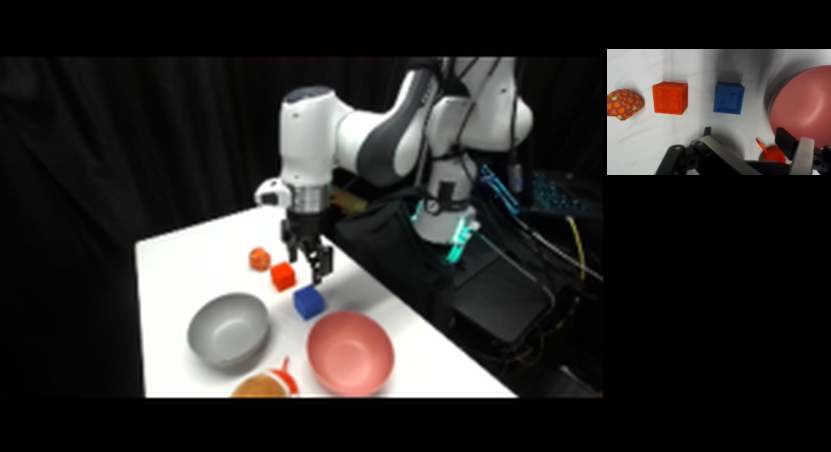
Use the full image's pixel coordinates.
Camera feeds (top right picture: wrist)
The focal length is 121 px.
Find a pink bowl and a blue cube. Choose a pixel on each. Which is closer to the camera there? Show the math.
Pink bowl: pixel (804, 102), depth ~ 28.7 cm
Blue cube: pixel (729, 97), depth ~ 23.9 cm
Compare the depths: 23.9 < 28.7
Answer: blue cube
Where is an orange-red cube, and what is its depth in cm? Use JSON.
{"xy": [670, 97], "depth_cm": 23.9}
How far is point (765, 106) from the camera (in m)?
0.295
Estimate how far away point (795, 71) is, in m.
0.267
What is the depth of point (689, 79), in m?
0.274
